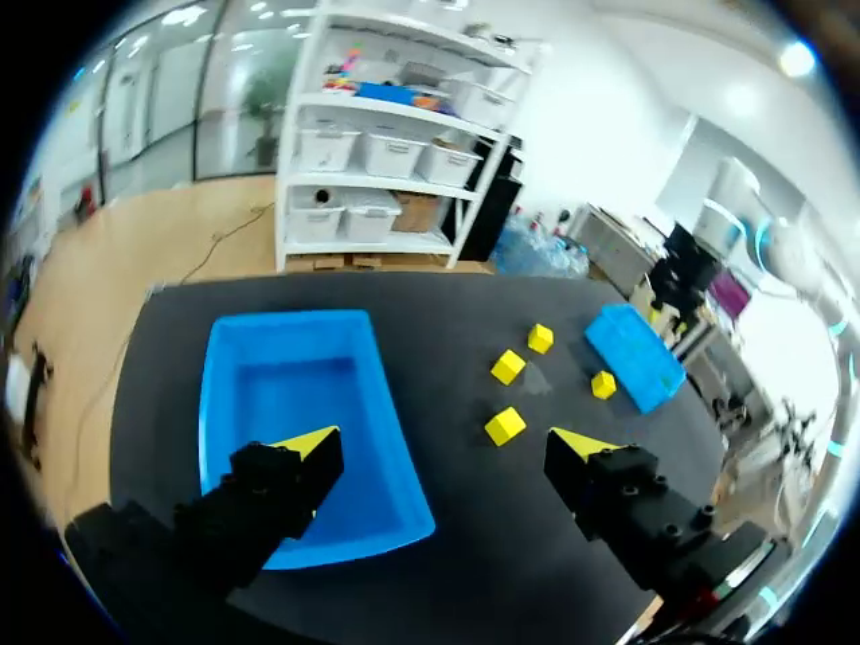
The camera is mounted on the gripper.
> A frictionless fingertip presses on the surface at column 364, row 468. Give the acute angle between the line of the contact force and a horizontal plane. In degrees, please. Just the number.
89
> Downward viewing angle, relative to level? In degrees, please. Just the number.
42
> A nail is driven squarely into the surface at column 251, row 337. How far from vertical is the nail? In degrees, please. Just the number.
88
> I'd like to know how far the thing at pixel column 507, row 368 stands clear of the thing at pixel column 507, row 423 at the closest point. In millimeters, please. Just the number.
59
